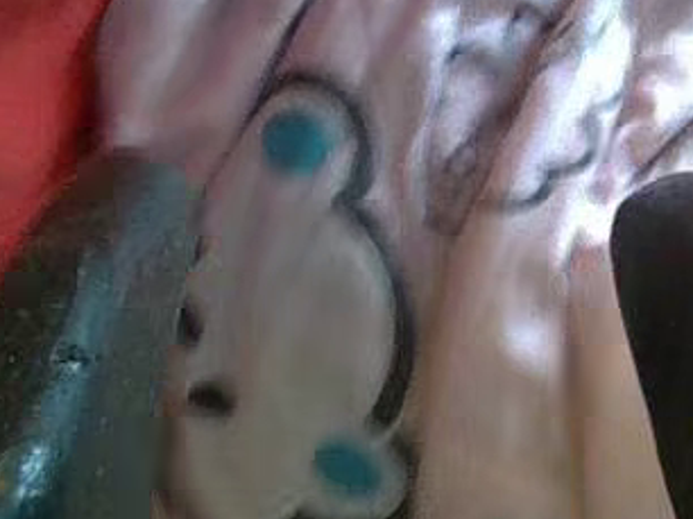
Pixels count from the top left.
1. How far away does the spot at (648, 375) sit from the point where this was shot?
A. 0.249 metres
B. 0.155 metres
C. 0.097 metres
C.
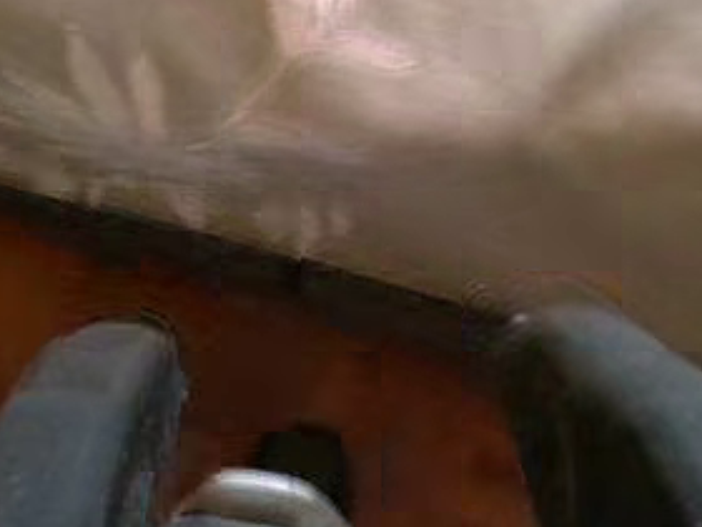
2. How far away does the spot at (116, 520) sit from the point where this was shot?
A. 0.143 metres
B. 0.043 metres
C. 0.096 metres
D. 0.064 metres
D.
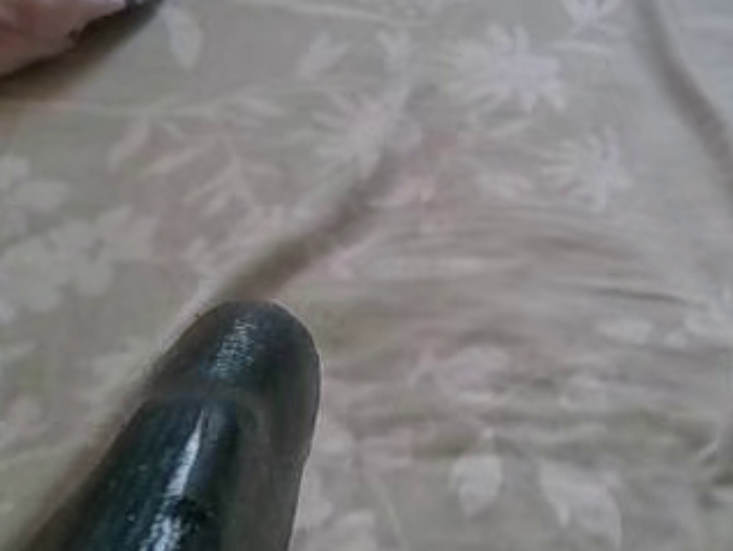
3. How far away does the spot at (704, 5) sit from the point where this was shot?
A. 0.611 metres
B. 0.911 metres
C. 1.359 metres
A.
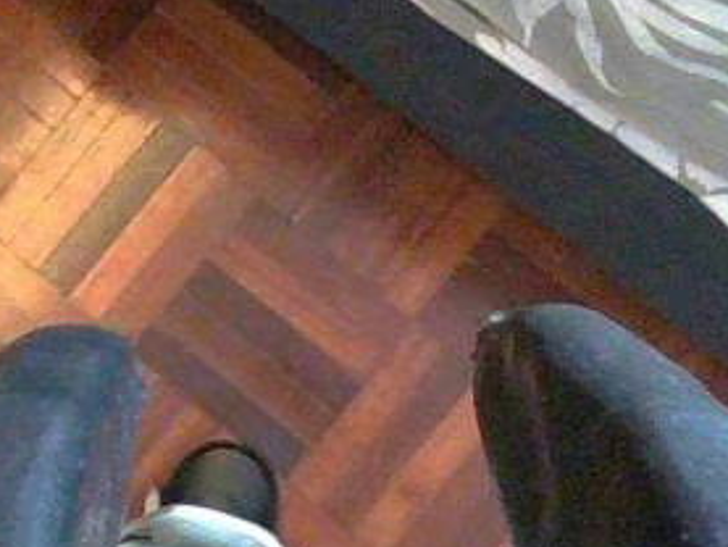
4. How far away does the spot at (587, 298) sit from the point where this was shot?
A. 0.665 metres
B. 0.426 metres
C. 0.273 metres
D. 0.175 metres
A.
